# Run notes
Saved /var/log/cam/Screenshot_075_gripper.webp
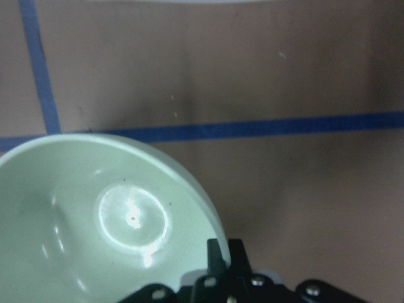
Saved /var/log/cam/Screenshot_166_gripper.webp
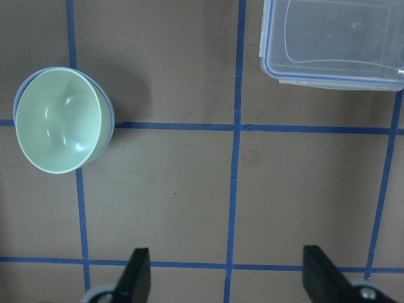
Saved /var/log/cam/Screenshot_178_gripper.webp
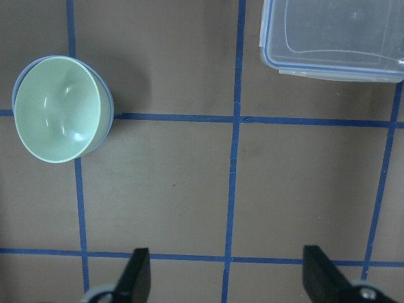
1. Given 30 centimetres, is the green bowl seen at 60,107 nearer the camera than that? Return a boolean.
false
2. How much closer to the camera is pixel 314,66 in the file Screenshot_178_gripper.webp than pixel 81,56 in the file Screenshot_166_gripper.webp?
7.4 centimetres
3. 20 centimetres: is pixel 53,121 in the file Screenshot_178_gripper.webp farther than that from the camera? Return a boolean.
true
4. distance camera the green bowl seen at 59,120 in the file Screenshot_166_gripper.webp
43.2 centimetres
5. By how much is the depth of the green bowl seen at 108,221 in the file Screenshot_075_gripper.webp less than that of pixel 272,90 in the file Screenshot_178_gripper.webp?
23.2 centimetres
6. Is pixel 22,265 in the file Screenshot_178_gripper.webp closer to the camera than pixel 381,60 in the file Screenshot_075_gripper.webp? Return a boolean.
false
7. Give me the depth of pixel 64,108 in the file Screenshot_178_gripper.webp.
43.4 centimetres
